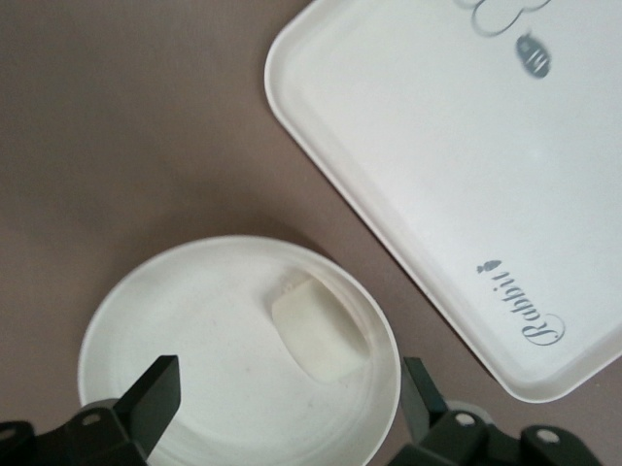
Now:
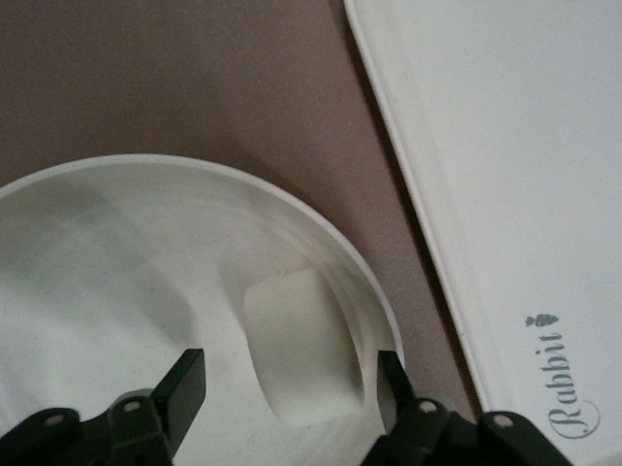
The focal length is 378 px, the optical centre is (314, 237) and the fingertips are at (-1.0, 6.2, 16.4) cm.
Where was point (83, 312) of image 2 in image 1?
[177, 349]
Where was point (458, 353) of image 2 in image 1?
[433, 306]
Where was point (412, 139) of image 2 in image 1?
[348, 176]
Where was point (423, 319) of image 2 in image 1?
[402, 290]
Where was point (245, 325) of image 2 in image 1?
[277, 328]
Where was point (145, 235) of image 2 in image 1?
[200, 290]
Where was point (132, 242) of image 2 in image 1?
[194, 297]
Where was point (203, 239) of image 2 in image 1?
[236, 281]
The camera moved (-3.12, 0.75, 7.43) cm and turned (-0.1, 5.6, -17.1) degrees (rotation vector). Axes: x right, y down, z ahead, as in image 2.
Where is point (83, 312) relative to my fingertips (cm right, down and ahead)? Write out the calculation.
Match in image 1: (177, 349)
Lens distortion: small
With the camera's turn undone = (177, 349) rotated by (0.1, -5.6, 17.1) degrees = (106, 300)
Shift in x = 106 − 83 = 23 px
Pixels from centre = 106 − 314 = -208 px
Depth = (focal length × move right − pixels from centre × move ahead) / shift = (378 × (-3.12) − (-208) × 7.43) / 23 = (-1179.36 − (-1545.44)) / 23 = 366.08 / 23 = 15.9 cm
Right of the camera ≈ -9.9 cm
Down from the camera ≈ 3.2 cm
Offset = (right, down, depth) − fingertips = (-9.9, 3.2, 15.9) − (-1.0, 6.2, 16.4) = (-8.9, -3.0, -0.5) cm
If I closed now, would that point be between the fingertips? no
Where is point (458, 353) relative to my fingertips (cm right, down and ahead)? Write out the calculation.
Match in image 1: (433, 306)
Lens distortion: small
With the camera's turn undone = (433, 306) rotated by (0.1, -5.6, 17.1) degrees = (369, 330)
Shift in x = 369 − 458 = -89 px
Pixels from centre = 369 − 314 = 55 px
Depth = (focal length × move right − pixels from centre × move ahead) / shift = (378 × (-3.12) − 55 × 7.43) / (-89) = (-1179.36 − 408.65) / (-89) = -1588.01 / (-89) = 17.8 cm
Right of the camera = (x − centre x) × depth / focal length = (458 − 314) × 17.8 / 378 = 6.8 cm
Down from the camera = (y − centre y) × depth / focal length = (353 − 237) × 17.8 / 378 = 5.5 cm
Offset = (right, down, depth) − fingertips = (6.8, 5.5, 17.8) − (-1.0, 6.2, 16.4) = (7.8, -0.7, 1.4) cm
If I closed now, would that point be between the fingertips? no
